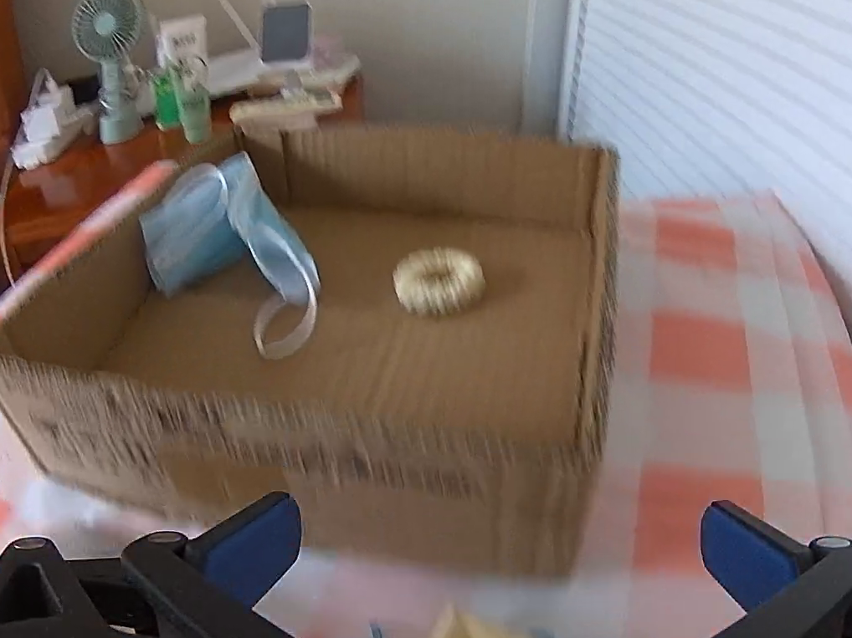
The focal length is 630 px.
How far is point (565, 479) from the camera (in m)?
0.174
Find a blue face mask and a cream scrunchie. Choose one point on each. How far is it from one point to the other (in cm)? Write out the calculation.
Blue face mask: at (223, 237), depth ≈ 32.5 cm
Cream scrunchie: at (438, 280), depth ≈ 32.9 cm
Difference in the image plane ≈ 12.7 cm
Depth difference = 32.9 − 32.5 = 0.4 cm
Straight-line distance = √(difference in the image plane² + depth difference²) = √(12.7² + 0.4²) = 12.7 cm
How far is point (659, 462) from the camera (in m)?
0.270
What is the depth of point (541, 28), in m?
0.914
